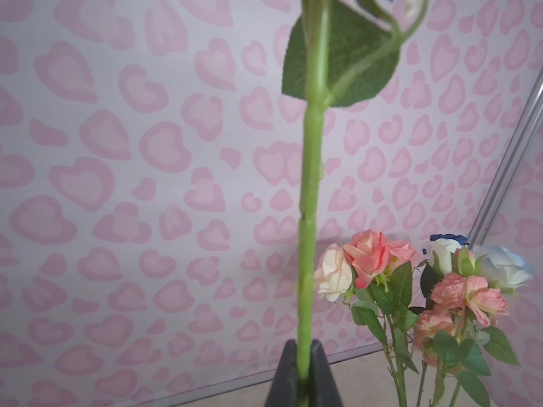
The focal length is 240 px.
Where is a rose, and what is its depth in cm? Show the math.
Pixel: (333, 272)
Opposite edges: (320, 294), (345, 257)
Size in pixels = √((345 − 320)² + (294 − 257)²) = 45 px
Physical size ≈ 6.0 cm
Depth = focal length × physical size ÷ size in pixels = 240 × 6.0 ÷ 45 = 32.0 cm
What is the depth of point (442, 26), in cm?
45.5
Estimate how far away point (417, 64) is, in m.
0.467
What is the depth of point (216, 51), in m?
0.351
